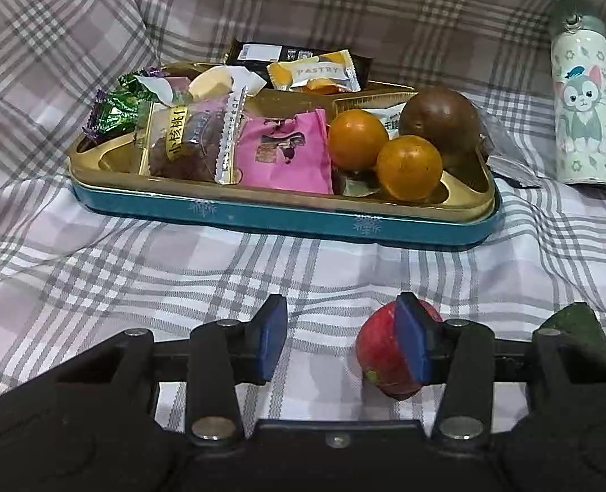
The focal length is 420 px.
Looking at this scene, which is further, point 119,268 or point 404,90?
point 404,90

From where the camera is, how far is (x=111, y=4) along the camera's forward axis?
1.075 feet

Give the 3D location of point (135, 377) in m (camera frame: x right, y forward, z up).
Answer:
(-0.034, 0.077, -0.027)

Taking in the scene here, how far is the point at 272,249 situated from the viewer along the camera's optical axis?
0.819 feet

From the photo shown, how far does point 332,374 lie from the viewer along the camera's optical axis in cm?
18.9

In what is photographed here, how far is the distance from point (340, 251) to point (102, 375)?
18.0 cm

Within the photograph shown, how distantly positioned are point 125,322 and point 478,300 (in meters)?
0.192

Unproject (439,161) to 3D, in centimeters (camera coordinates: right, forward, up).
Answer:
(7.8, 22.9, 4.8)

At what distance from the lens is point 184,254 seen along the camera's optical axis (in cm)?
24.2

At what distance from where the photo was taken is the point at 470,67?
38.5cm

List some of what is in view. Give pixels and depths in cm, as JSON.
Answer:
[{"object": "brown round fruit", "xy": [440, 124], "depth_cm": 26.5}, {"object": "teal tin tray", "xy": [279, 214], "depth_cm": 24.8}, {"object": "red round fruit", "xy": [383, 360], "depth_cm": 15.9}]

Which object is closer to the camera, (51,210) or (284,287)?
(284,287)

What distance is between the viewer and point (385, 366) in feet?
0.526

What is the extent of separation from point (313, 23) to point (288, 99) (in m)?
0.130

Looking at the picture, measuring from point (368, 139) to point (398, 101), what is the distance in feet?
0.434

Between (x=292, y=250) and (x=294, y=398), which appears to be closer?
(x=294, y=398)

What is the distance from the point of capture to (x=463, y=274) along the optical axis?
238 mm

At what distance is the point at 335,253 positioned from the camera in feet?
0.812
